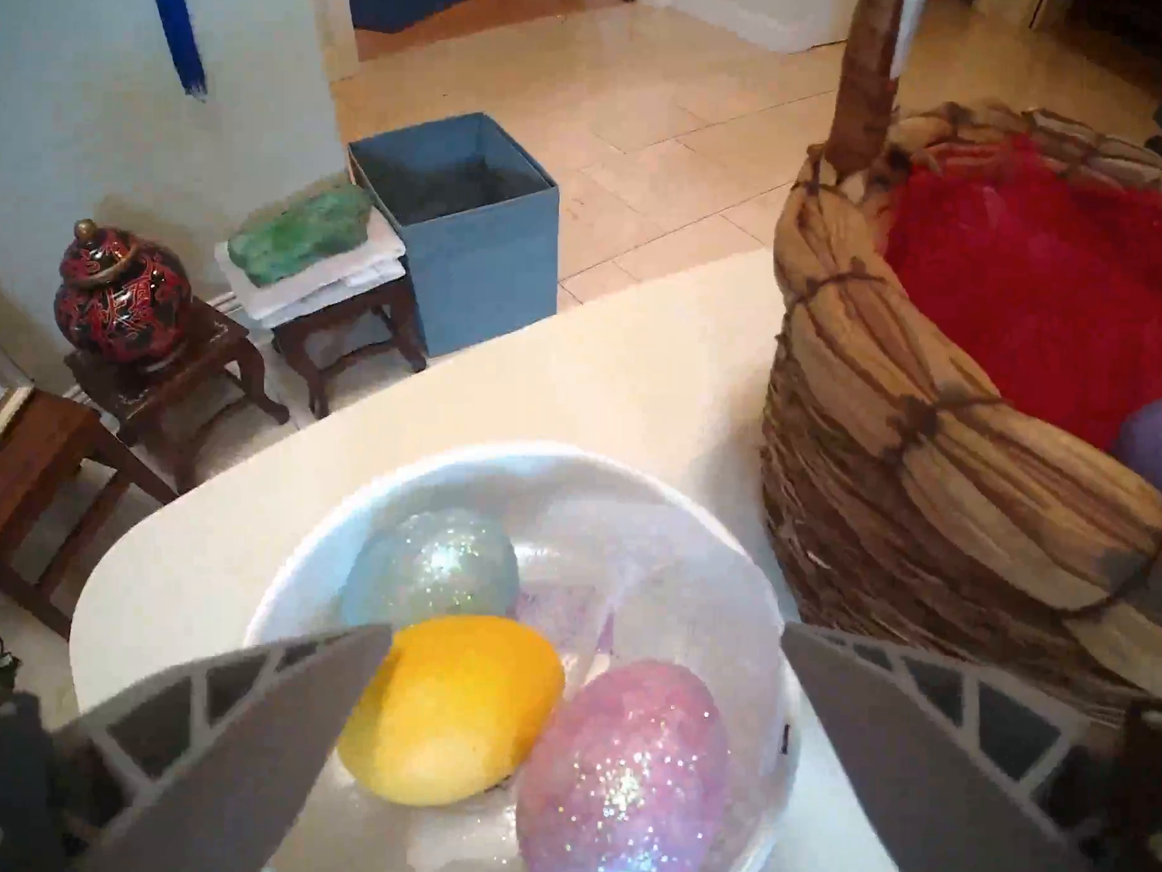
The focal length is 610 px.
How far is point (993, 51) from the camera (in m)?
2.955
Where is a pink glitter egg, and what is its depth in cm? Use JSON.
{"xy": [623, 791], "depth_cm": 12.0}
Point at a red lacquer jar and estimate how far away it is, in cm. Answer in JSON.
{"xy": [123, 294], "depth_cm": 81.4}
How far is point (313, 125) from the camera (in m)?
1.093
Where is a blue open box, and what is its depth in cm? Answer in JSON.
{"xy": [469, 223], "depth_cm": 110.8}
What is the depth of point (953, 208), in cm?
18.9
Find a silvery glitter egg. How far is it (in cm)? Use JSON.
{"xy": [431, 569], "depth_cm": 15.7}
